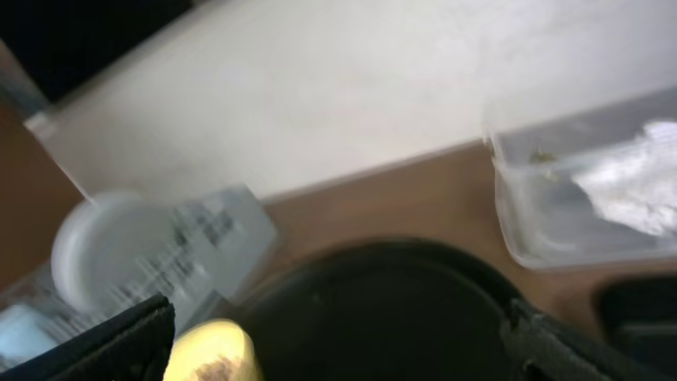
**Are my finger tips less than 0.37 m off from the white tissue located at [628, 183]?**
yes

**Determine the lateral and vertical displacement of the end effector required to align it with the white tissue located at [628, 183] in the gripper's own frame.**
right: 0.230 m, down: 0.036 m

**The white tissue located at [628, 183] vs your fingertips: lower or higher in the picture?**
higher

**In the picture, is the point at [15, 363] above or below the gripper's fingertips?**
below

